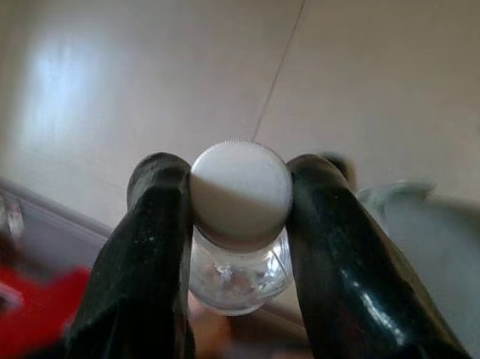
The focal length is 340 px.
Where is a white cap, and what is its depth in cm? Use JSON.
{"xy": [240, 180], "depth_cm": 8.5}
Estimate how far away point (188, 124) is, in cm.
68.6
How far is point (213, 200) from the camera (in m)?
0.09
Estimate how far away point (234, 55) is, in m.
0.65
